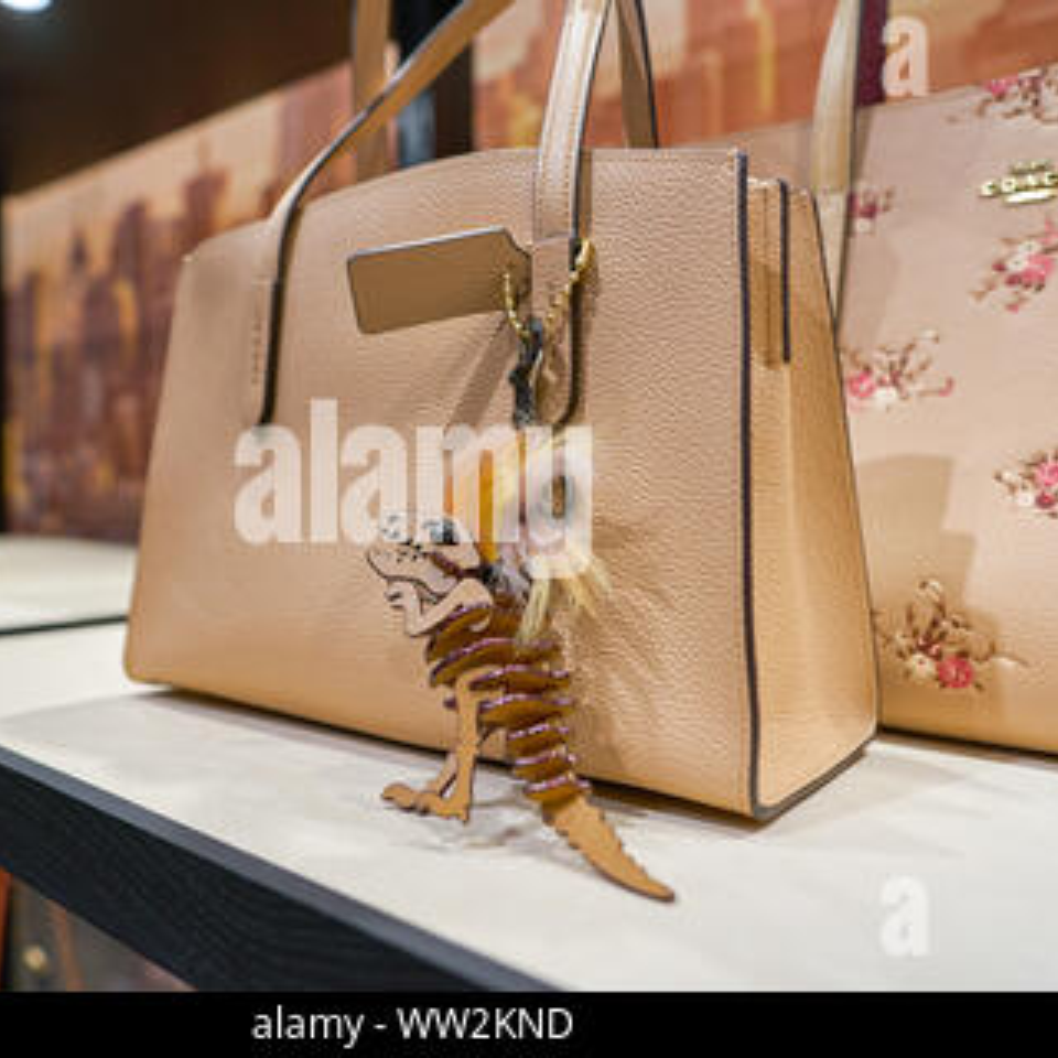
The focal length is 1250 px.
(1) What's the grasp width for the dinosaur skeleton bag charm? Give it in millimetres.
Solution: 58 millimeters
